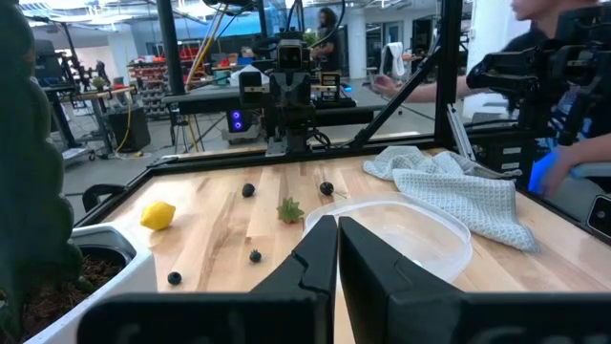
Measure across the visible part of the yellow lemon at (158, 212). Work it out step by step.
True size ≈ 5.8 cm
Edge pixels: (153, 229), (162, 201)
Size in pixels = sqrt((162 - 153)^2 + (229 - 201)^2) = 29 px
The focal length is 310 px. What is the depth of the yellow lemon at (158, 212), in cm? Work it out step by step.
Distance from the camera = focal length * true size / size in pixels = 310 * 5.8 / 29 = 62.0 cm
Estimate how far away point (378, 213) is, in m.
0.56
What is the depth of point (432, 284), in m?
0.06
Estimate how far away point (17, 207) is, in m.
0.17
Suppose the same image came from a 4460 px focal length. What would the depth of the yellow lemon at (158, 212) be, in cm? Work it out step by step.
Distance from the camera = focal length * true size / size in pixels = 4460 * 5.8 / 29 = 892.0 cm
